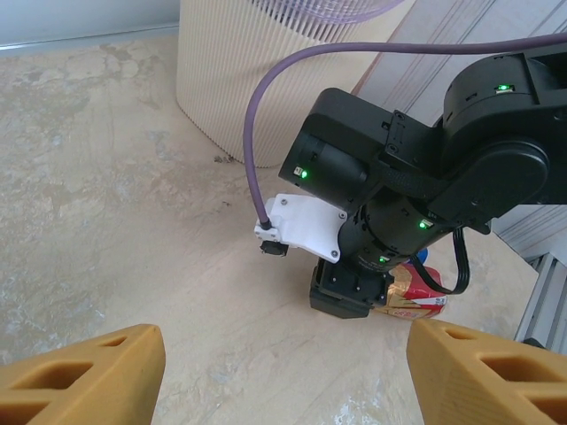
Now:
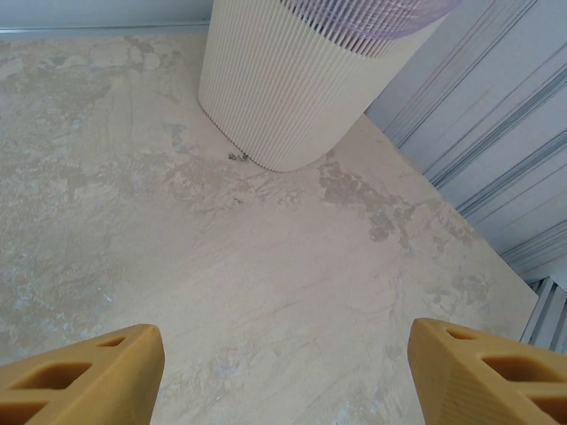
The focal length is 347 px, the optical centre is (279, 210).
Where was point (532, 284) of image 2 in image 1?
[532, 261]
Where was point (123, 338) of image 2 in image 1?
on the gripper
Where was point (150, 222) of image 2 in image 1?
[138, 234]
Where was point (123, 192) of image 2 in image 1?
[109, 205]
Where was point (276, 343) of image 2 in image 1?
[274, 345]
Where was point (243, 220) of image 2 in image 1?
[233, 222]
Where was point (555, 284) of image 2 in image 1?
[555, 260]
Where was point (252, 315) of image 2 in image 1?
[248, 318]
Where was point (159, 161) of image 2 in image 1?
[143, 171]
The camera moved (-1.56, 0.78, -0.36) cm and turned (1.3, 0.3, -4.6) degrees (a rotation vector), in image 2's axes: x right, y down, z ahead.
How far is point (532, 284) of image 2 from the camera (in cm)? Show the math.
In image 1: (532, 261)
Lens distortion: small
Without the rotation = (532, 261) rotated by (-1.3, -0.3, 4.6) degrees = (525, 289)
Shift in x = 525 - 532 = -7 px, too small to triangulate
Estimated depth ≈ 62.3 cm
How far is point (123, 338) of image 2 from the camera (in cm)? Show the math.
In image 1: it moves with the camera, so can't triangulate
Estimated depth ≈ 8.2 cm
